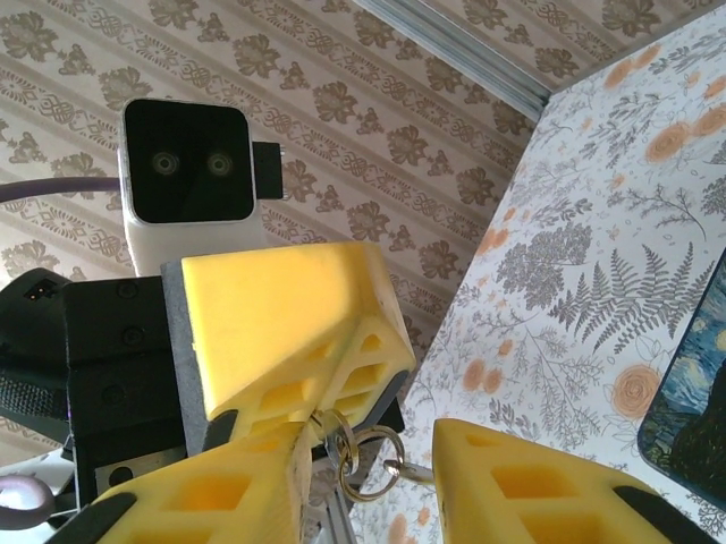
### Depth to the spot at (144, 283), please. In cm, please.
Approx. 13.8 cm.

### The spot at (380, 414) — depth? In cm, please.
Approx. 12.0 cm.

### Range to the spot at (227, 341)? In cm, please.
Approx. 8.5 cm.

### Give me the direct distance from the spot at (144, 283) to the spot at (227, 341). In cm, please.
Approx. 6.9 cm.

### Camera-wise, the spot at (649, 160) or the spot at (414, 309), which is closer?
The spot at (649, 160).

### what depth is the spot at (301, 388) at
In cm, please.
Approx. 9.3 cm.

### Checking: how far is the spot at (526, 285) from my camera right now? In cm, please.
Approx. 50.5 cm.

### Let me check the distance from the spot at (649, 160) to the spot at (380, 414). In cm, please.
Approx. 42.1 cm.

